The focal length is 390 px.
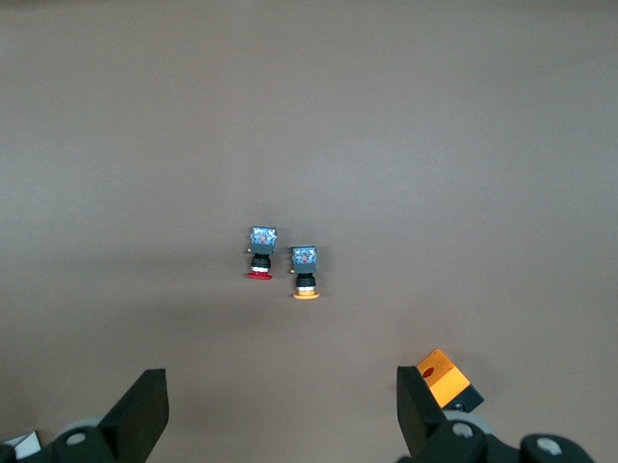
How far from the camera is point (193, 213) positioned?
59.5cm

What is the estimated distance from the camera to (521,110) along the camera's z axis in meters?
0.585

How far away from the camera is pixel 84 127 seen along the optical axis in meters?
0.586

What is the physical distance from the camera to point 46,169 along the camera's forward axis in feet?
1.933

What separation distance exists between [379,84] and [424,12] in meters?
0.124

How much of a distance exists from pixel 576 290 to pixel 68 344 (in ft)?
2.602

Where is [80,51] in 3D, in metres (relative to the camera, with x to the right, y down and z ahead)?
(-0.342, -0.271, 0.580)

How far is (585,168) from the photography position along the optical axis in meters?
0.590

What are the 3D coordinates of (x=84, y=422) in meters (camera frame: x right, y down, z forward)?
(-0.354, 0.300, 0.609)

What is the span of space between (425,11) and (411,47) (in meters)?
0.056

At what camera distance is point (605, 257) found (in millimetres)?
598

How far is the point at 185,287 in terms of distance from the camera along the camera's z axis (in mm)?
601

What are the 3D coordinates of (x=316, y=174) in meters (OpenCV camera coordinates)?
(0.011, -0.086, 0.591)

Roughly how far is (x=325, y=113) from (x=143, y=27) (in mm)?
300

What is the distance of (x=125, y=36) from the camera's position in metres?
0.579

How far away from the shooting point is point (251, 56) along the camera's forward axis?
58.0cm

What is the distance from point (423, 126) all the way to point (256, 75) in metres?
0.261

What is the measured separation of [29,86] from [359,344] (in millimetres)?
635
